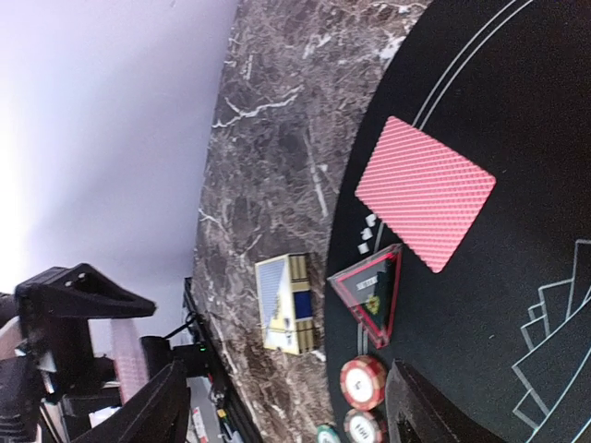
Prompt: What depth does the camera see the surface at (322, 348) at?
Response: 26.0 cm

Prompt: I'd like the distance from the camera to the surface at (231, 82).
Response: 46.7 cm

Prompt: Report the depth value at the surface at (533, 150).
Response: 11.7 cm

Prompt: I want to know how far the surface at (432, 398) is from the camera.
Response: 6.7 cm

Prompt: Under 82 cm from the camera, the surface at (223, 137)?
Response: yep

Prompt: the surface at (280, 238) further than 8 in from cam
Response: yep

